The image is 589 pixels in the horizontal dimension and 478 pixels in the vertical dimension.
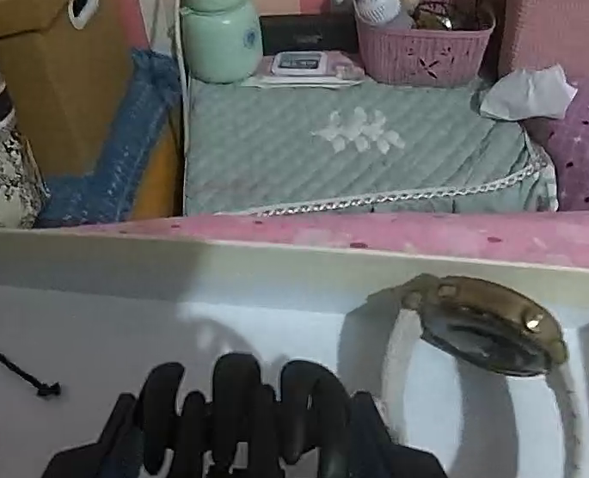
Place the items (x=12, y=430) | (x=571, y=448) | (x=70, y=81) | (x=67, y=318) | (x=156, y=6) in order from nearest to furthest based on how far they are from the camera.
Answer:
(x=571, y=448) < (x=12, y=430) < (x=67, y=318) < (x=70, y=81) < (x=156, y=6)

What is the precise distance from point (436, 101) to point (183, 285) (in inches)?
24.67

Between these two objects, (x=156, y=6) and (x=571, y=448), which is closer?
(x=571, y=448)

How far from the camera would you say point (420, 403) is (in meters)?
0.152

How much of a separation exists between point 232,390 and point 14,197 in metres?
0.478

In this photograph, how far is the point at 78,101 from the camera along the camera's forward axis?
58.8 cm

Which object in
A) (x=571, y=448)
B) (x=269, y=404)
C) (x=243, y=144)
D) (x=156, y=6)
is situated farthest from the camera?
(x=156, y=6)

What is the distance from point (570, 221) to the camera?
19.8cm

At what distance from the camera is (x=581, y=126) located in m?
0.593

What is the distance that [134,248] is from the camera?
6.03 inches

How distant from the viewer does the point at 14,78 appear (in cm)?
49.8

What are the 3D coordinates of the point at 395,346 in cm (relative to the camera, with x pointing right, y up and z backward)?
(2.8, -2.9, -14.3)

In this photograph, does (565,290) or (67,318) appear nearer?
(565,290)

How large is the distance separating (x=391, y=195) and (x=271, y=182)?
5.49 inches

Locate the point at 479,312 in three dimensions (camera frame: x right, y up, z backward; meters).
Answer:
(0.048, -0.019, -0.131)

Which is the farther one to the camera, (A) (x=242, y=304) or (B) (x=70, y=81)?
(B) (x=70, y=81)

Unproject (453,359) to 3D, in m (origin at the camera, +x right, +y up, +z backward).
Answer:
(0.051, -0.037, -0.160)

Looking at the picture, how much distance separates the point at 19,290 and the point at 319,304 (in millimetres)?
108

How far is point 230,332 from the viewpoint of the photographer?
0.545ft

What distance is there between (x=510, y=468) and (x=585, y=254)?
90 millimetres

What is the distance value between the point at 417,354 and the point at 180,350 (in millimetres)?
75

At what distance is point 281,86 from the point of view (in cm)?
73.0

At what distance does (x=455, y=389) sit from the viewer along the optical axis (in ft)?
0.506
